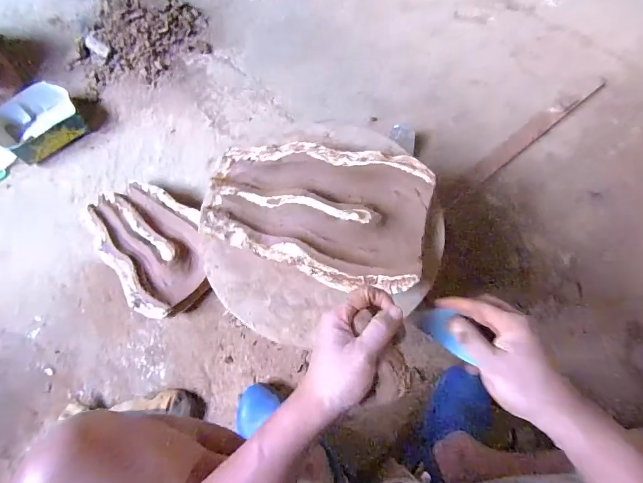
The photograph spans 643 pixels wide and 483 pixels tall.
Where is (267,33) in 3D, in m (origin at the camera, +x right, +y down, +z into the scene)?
(-0.183, -0.710, 1.186)

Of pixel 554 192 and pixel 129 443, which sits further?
pixel 554 192

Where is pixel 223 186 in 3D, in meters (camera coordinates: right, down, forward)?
(-0.158, -0.089, 0.581)

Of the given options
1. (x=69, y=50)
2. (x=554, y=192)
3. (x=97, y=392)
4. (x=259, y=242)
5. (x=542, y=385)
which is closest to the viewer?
(x=542, y=385)

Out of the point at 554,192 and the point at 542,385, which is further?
the point at 554,192

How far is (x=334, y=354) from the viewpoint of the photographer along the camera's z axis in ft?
1.15

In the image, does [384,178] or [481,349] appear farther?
[384,178]

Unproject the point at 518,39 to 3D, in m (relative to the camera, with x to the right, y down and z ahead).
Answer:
(0.690, -0.708, 1.212)

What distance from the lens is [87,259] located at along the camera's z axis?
875 millimetres

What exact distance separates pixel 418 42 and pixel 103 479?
4.573 ft

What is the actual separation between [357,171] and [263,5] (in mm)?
1005

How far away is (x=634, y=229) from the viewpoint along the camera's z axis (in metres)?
0.93

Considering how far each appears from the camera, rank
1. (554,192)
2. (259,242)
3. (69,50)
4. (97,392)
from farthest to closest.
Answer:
(69,50) > (554,192) > (97,392) > (259,242)

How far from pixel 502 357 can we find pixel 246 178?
43.7 cm

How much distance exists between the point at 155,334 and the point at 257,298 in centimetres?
38.7

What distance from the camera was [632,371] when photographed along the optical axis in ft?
2.16

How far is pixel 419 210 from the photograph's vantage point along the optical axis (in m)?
0.57

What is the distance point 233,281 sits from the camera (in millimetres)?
571

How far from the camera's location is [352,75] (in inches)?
44.02

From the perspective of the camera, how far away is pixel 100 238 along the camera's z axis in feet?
2.81

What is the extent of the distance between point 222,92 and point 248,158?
0.56 m

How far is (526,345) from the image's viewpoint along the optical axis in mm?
354

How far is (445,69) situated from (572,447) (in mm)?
1115
